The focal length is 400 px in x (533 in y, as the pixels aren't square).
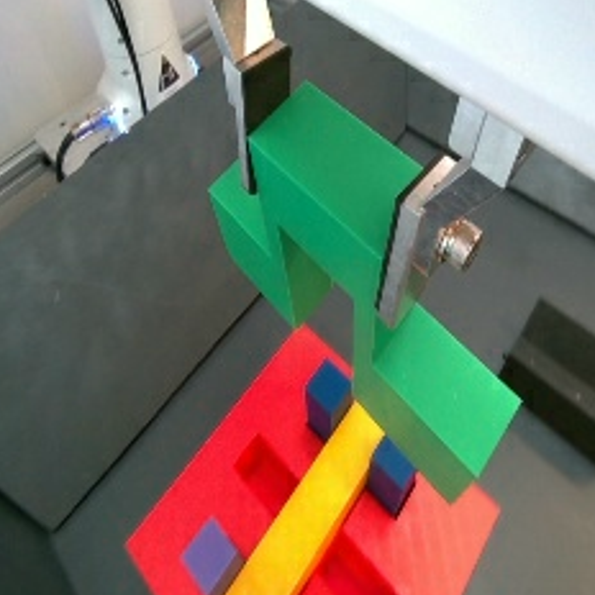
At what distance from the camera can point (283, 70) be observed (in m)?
0.159

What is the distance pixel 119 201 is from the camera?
435 mm

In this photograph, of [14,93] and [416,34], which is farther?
[14,93]

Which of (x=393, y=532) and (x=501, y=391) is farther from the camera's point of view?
(x=393, y=532)

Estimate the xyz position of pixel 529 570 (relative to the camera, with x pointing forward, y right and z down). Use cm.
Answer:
(35.8, 21.3, 18.8)

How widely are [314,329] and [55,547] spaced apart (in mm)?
325

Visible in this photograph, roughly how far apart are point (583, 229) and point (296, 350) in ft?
1.371

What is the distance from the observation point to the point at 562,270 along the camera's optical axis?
51.2cm

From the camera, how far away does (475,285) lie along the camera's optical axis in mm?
510

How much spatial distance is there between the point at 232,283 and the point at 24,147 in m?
0.535

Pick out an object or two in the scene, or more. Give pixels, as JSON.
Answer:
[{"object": "board", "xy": [206, 511]}]

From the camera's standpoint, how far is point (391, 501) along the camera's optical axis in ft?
1.063

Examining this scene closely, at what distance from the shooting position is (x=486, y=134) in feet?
0.303

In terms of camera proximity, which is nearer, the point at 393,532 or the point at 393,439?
the point at 393,439

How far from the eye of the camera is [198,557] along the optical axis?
11.18 inches

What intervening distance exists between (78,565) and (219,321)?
0.237 metres

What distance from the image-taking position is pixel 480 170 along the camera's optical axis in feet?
0.318

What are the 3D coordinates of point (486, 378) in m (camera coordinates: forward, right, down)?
(0.173, 0.082, 0.026)
